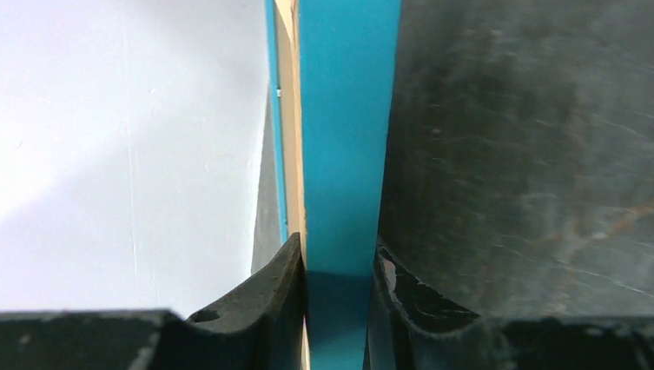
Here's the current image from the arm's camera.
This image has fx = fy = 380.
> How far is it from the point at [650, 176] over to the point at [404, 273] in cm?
About 14.0 cm.
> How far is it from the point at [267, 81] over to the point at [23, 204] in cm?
About 47.5 cm.
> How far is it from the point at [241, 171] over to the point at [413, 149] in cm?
About 53.4 cm.
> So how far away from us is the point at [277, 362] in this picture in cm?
About 7.2 cm.
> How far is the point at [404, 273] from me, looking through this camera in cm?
About 10.0 cm.
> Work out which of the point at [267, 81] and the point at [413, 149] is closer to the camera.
The point at [413, 149].
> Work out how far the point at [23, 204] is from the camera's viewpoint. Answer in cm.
About 66.2 cm.
